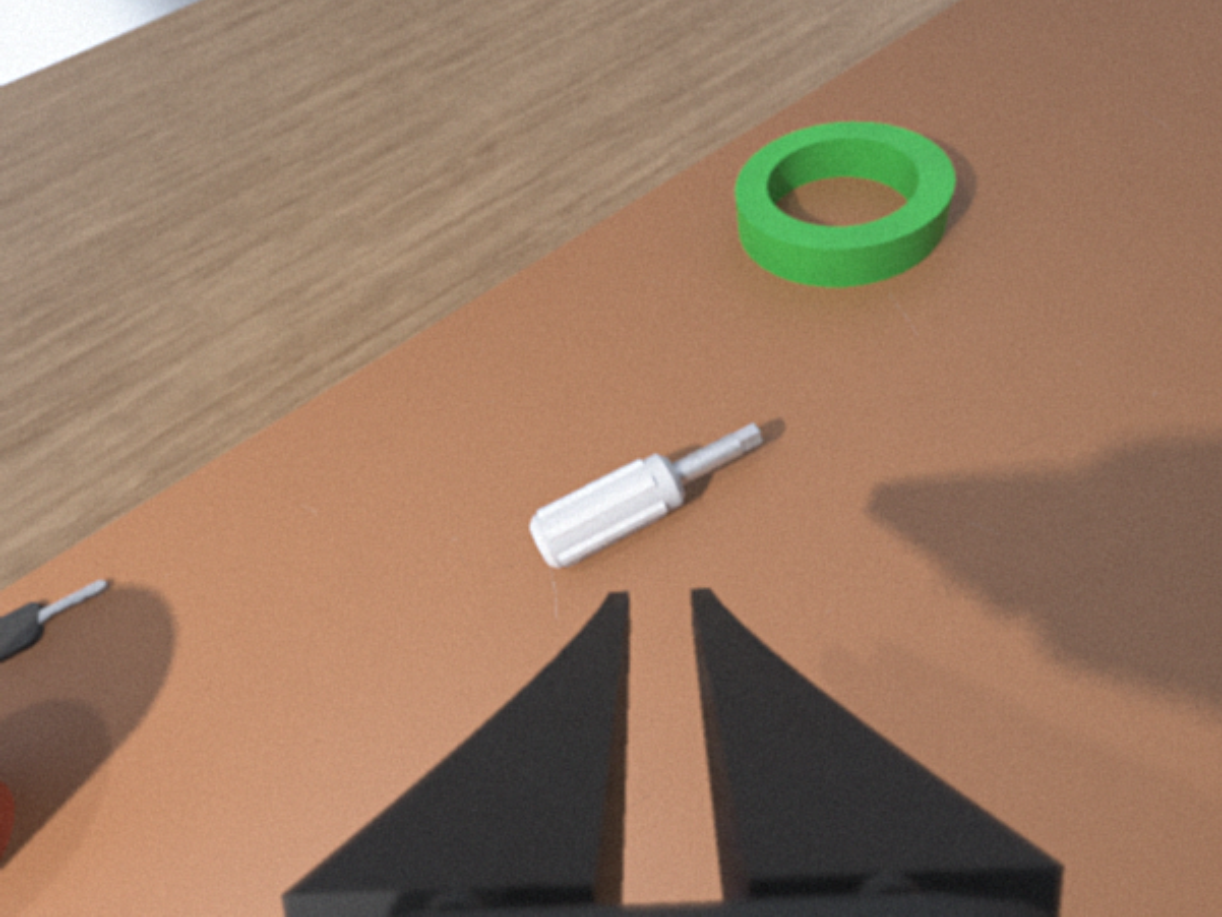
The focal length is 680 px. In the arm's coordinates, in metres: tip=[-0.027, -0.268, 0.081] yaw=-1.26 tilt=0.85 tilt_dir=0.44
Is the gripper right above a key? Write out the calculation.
Key: pixel (33, 621)
Where the gripper would land if lowered straight down: (707, 719)
Offset right in the picture ≈ -0.291 m
Offset up in the picture ≈ 0.060 m
Picture right, in the arm's axes = (cos(yaw), sin(yaw)) = (cos(-1.26), sin(-1.26)) = (0.306, -0.952)
Picture up, in the arm's axes = (-sin(yaw), cos(yaw)) = (0.952, 0.306)
Move = offset right × picture right + offset up × picture up = -0.291 × (0.306, -0.952) + 0.060 × (0.952, 0.306) = (-0.032, 0.295) m
Target = tip + move = (-0.027, -0.268) + (-0.032, 0.295) = (-0.059, 0.027) m
Length of the move = √((-0.032)² + 0.295²) = 0.297 m
Lined up (within 0.02 m)? 0.297 ≥ 0.02, so no
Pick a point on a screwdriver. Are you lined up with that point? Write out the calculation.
Screwdriver: pixel (627, 501)
Where the gripper would land if lowered straight down: (707, 719)
Offset right in the picture ≈ -0.022 m
Offset up in the picture ≈ 0.074 m
Picture right, in the arm's axes = (cos(yaw), sin(yaw)) = (cos(-1.26), sin(-1.26)) = (0.306, -0.952)
Picture up, in the arm's axes = (-sin(yaw), cos(yaw)) = (0.952, 0.306)
Move = offset right × picture right + offset up × picture up = -0.022 × (0.306, -0.952) + 0.074 × (0.952, 0.306) = (0.064, 0.044) m
Target = tip + move = (-0.027, -0.268) + (0.064, 0.044) = (0.037, -0.224) m
Length of the move = √(0.064² + 0.044²) = 0.078 m
Lined up (within 0.02 m)? 0.078 ≥ 0.02, so no
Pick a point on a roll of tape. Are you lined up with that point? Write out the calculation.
Roll of tape: pixel (844, 247)
Where the gripper would land if lowered straight down: (707, 719)
Offset right in the picture ≈ 0.083 m
Offset up in the picture ≈ 0.199 m
Picture right, in the arm's axes = (cos(yaw), sin(yaw)) = (cos(-1.26), sin(-1.26)) = (0.306, -0.952)
Picture up, in the arm's axes = (-sin(yaw), cos(yaw)) = (0.952, 0.306)
Move = offset right × picture right + offset up × picture up = 0.083 × (0.306, -0.952) + 0.199 × (0.952, 0.306) = (0.215, -0.018) m
Target = tip + move = (-0.027, -0.268) + (0.215, -0.018) = (0.188, -0.286) m
Length of the move = √(0.215² + (-0.018)²) = 0.216 m
Lined up (within 0.02 m)? 0.216 ≥ 0.02, so no
